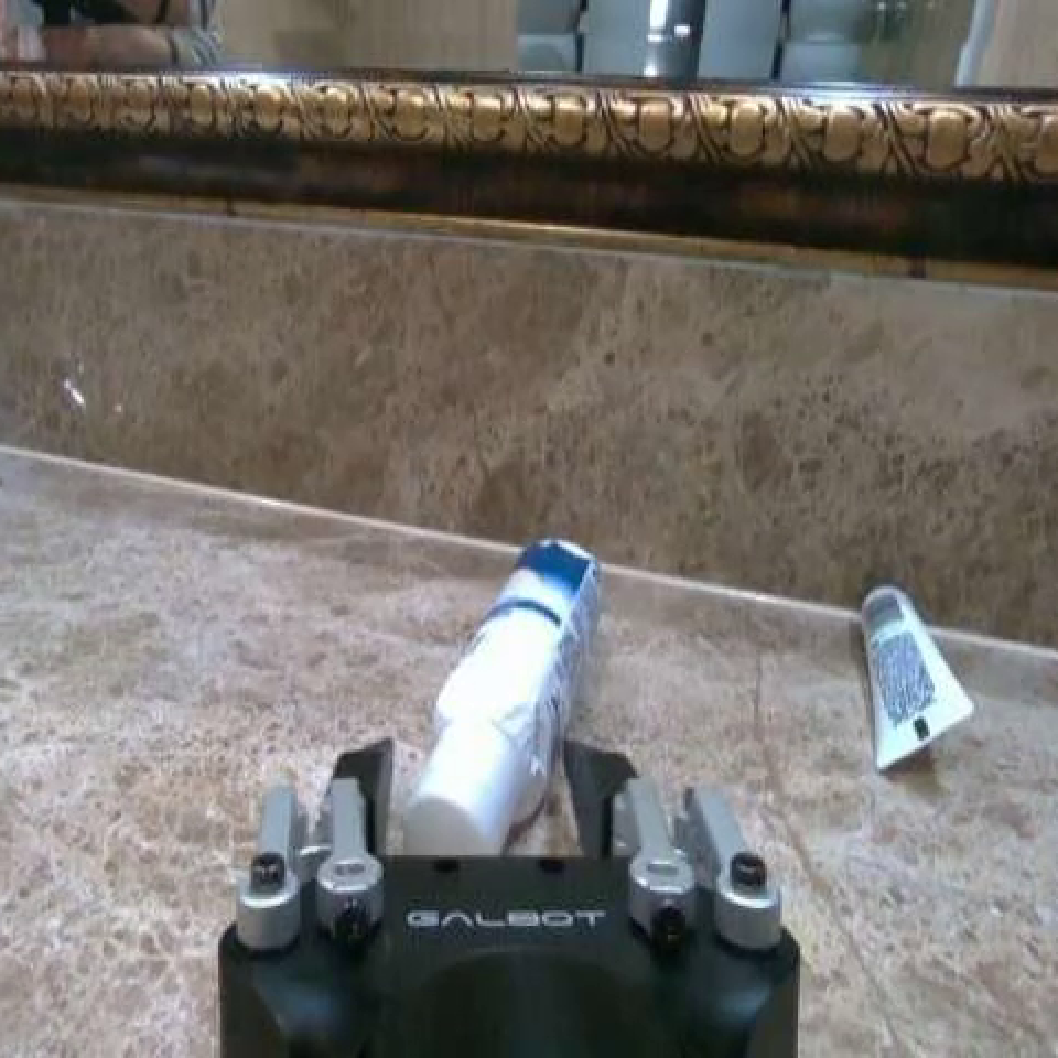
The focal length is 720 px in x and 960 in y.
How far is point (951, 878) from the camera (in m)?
0.22
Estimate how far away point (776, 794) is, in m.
0.25
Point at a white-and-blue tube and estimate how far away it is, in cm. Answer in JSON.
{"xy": [510, 686], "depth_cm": 22.8}
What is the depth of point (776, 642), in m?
0.32
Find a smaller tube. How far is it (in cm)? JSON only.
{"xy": [909, 673], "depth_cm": 26.9}
